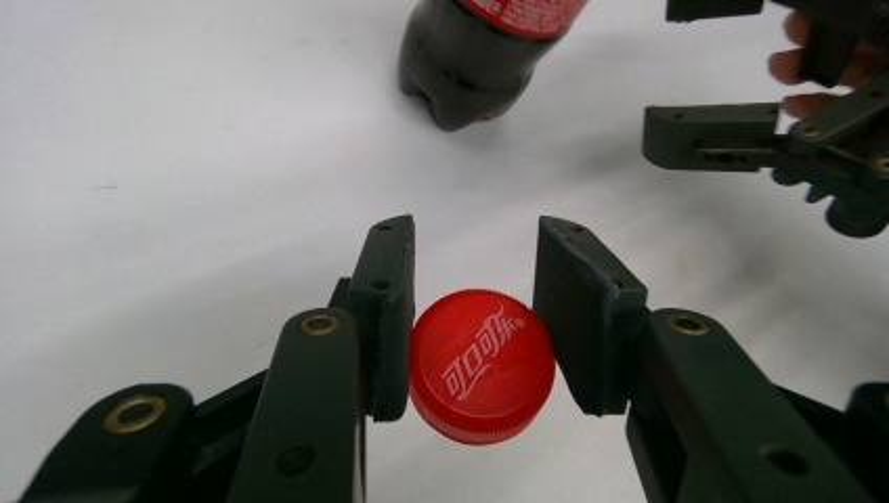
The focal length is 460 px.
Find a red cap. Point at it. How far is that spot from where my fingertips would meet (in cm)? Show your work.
Where the fingertips would meet: at (483, 281), depth: about 11.4 cm
Red cap: at (479, 367), depth: about 9.1 cm
Ahead = object depth - fingertip depth = 9.1 - 11.4 = -2.3 cm
Right of the fingertips: about -0.3 cm
Down from the fingertips: about 1.6 cm
Distance = sqrt(ahead^2 + right^2 + down^2) = sqrt((-2.3)^2 + (-0.3)^2 + 1.6^2) = 2.8 cm
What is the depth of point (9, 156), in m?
0.15
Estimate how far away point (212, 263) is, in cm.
16.4
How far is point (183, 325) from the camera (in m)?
0.15
